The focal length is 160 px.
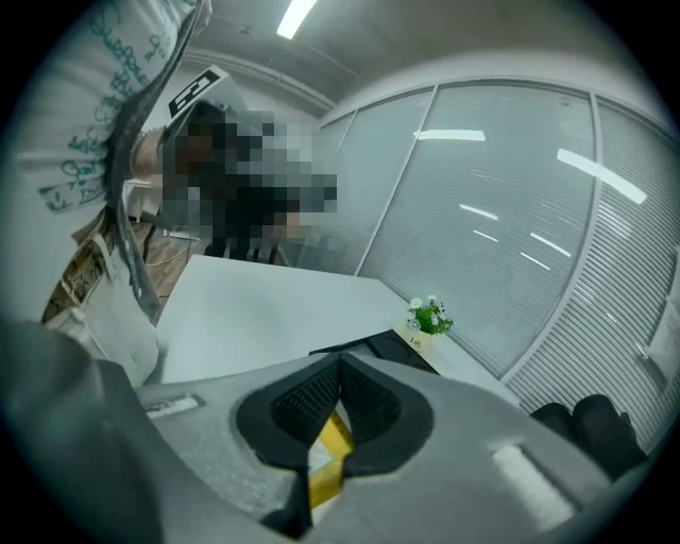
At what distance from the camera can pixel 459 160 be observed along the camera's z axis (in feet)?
2.291

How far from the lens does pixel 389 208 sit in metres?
1.093

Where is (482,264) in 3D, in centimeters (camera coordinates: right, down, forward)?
(67.8, -4.4, 62.0)

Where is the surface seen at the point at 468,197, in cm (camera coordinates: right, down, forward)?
(67.7, -40.8, 67.7)

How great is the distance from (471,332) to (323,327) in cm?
71.4

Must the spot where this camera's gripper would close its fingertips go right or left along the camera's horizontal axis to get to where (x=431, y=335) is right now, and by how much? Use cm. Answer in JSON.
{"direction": "right", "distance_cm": 31.2}

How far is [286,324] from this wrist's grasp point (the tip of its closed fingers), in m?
0.324

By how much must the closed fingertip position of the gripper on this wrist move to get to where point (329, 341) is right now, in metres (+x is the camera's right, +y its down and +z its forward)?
(-0.023, 0.125, 0.291)

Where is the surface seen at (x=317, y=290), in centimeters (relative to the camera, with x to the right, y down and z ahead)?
(-9.5, 6.8, 61.9)

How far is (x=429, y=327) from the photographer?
0.462 metres

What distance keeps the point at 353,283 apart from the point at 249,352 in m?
0.633

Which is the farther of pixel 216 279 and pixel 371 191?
pixel 371 191

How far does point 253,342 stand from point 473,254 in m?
0.945

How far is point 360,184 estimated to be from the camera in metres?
1.368

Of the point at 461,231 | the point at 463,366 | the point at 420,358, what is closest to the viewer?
the point at 420,358

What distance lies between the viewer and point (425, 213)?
2.882ft

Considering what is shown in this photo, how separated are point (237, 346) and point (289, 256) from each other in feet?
7.833

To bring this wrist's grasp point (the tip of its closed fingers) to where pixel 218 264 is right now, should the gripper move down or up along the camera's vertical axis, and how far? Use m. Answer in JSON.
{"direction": "up", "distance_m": 0.086}

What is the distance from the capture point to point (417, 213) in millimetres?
925

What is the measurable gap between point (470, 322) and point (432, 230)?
53.9 cm

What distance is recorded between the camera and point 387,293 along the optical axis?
2.954 feet

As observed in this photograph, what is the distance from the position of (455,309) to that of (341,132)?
241.9cm

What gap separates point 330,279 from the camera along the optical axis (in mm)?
763

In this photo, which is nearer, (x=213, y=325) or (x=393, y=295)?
(x=213, y=325)

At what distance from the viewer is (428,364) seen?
0.321m

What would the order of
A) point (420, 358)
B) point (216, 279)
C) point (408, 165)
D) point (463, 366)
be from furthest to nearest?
point (408, 165) > point (463, 366) > point (216, 279) > point (420, 358)

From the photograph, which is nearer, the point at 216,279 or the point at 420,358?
the point at 420,358
